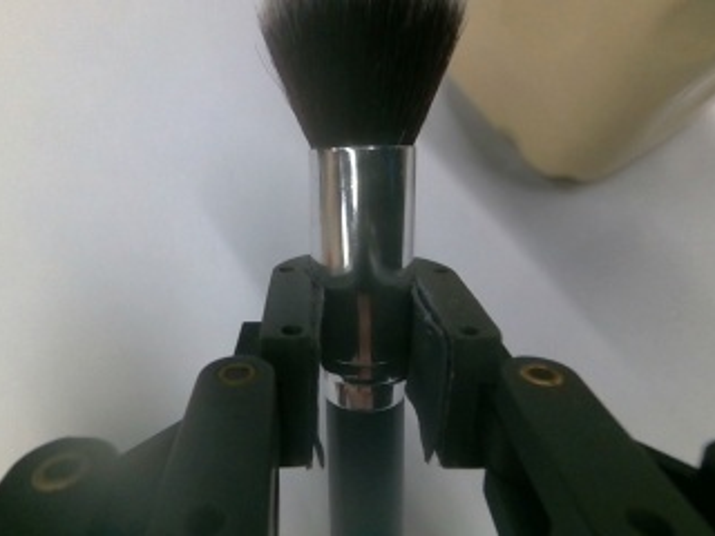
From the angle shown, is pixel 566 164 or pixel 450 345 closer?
pixel 450 345

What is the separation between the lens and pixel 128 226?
0.580ft

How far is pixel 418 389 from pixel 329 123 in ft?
0.155

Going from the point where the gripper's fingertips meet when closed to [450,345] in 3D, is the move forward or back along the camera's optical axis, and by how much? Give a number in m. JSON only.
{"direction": "back", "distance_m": 0.038}

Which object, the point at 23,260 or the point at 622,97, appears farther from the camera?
the point at 23,260

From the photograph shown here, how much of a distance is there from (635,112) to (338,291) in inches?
4.28

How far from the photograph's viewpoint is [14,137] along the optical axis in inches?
7.44

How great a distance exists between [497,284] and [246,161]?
10.4cm

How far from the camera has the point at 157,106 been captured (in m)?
0.195

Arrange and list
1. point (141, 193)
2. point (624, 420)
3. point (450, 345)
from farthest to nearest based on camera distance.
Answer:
point (141, 193)
point (624, 420)
point (450, 345)

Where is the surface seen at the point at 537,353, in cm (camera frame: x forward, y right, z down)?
(16.5, 5.9, 2.8)

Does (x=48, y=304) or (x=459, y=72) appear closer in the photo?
(x=48, y=304)

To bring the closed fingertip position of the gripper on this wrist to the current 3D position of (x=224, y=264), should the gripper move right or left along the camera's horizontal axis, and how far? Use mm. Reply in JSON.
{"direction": "left", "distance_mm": 47}

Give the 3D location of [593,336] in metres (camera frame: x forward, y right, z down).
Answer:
(0.168, 0.078, 0.023)

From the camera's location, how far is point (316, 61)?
2.98 inches

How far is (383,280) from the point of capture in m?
0.084

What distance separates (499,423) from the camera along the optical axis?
7.0 cm

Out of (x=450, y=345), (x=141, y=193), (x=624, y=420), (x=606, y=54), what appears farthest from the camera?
(x=141, y=193)

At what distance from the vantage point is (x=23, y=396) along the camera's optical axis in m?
0.155

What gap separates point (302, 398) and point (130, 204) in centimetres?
14.0

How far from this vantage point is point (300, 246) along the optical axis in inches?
6.94

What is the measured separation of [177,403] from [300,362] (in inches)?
4.03

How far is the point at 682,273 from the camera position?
0.577 feet

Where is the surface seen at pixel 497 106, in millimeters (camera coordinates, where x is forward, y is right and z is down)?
(179, 50, -58)

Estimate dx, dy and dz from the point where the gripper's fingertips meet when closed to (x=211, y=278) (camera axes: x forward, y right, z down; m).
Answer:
(0.058, -0.052, -0.003)

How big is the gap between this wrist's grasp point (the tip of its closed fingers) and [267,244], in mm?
72

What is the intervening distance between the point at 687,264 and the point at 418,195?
0.095 m
